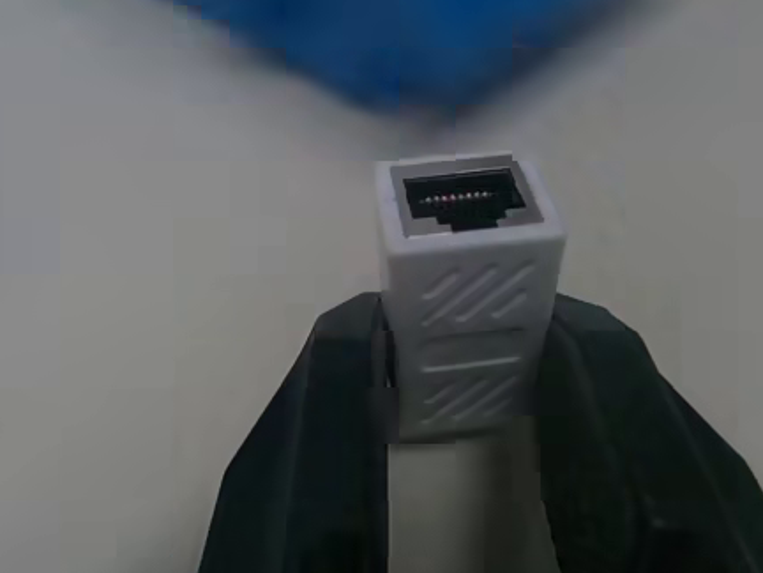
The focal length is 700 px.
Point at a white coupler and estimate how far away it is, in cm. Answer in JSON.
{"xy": [468, 264], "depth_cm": 7.8}
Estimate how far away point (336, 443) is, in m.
0.065
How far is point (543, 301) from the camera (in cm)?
8.2
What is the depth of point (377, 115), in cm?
15.3
